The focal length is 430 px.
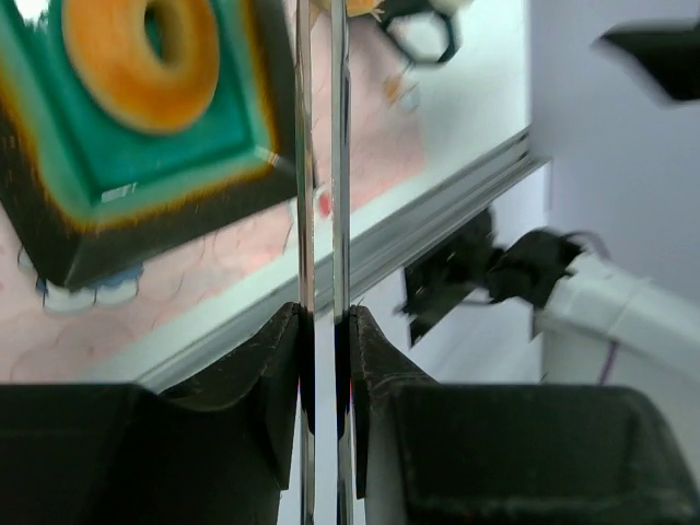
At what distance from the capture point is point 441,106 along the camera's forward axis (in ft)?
1.622

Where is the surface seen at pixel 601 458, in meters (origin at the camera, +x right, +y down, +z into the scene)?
(0.019, 0.014, 0.031)

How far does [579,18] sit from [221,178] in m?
0.584

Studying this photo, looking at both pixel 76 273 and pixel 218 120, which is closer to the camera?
pixel 76 273

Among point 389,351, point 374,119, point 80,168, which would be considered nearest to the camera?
point 389,351

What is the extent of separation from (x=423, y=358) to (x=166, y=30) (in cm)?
48.8

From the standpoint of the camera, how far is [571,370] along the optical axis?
906 millimetres

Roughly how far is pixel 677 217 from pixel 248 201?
649 millimetres

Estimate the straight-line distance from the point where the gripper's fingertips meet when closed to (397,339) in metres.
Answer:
0.400

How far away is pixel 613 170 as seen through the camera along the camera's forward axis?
26.12 inches

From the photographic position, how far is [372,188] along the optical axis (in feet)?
1.454

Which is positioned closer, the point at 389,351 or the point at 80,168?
the point at 389,351

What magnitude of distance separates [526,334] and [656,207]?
0.321 metres

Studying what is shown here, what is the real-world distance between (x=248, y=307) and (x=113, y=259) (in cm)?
12.9

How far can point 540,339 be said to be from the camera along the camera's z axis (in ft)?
2.980

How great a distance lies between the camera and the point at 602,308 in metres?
0.436

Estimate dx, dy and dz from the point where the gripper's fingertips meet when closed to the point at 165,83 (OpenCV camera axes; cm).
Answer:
(-9.4, -12.0, 9.0)

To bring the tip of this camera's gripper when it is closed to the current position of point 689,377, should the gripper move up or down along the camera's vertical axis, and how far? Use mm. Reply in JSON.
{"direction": "down", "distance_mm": 89}

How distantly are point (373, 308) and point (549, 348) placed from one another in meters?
0.610

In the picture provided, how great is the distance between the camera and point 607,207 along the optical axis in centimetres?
69.5

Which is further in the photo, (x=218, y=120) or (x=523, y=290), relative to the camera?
(x=523, y=290)

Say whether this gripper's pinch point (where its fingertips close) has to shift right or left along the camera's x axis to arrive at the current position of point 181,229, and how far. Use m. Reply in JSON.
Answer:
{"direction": "left", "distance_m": 0.105}

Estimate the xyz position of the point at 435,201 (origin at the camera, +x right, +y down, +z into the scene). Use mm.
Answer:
(117, -81, 534)

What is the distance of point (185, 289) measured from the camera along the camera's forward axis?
0.325m

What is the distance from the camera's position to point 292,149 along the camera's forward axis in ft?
1.121

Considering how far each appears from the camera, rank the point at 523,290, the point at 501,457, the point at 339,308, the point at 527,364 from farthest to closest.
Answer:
the point at 527,364
the point at 523,290
the point at 339,308
the point at 501,457

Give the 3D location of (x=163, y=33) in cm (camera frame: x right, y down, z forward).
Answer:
(-10.2, -13.4, 24.3)
